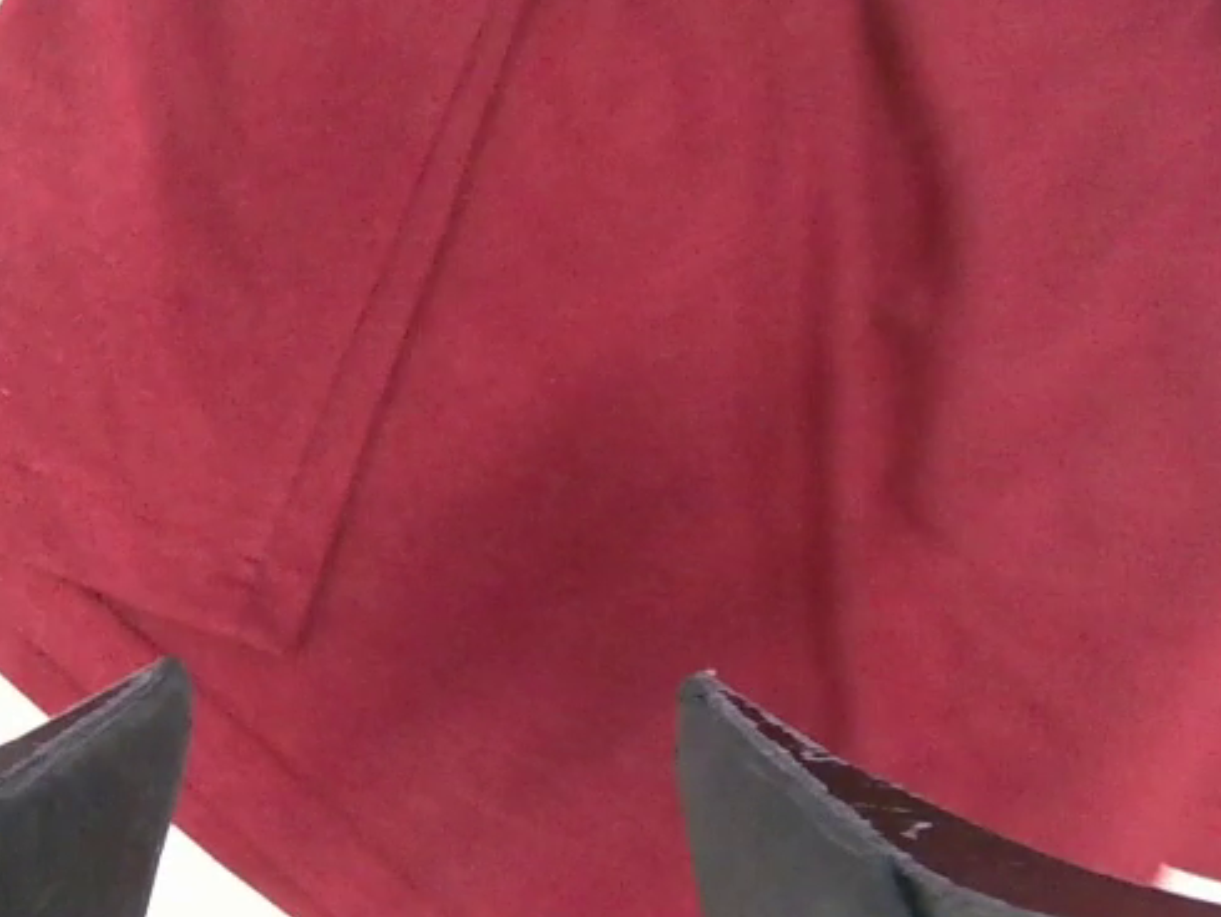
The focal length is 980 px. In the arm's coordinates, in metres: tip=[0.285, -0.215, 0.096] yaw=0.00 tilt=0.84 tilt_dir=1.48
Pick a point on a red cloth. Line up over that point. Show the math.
Red cloth: pixel (467, 360)
Going straight down, the gripper lands at: (411, 637)
Gap right in the picture ≈ 0.012 m
Gap up in the picture ≈ 0.066 m
Picture right, in the arm's axes = (cos(yaw), sin(yaw)) = (cos(0.00), sin(0.00)) = (1.000, 0.000)
Picture up, in the arm's axes = (-sin(yaw), cos(yaw)) = (0.000, 1.000)
Move = gap right × picture right + gap up × picture up = 0.012 × (1.000, 0.000) + 0.066 × (0.000, 1.000) = (0.012, 0.066) m
Goal = tip + move = (0.285, -0.215) + (0.012, 0.066) = (0.297, -0.149) m
Distance to move = √(0.012² + 0.066²) = 0.067 m
Lined up already (within 0.02 m)? 0.067 ≥ 0.02, so no
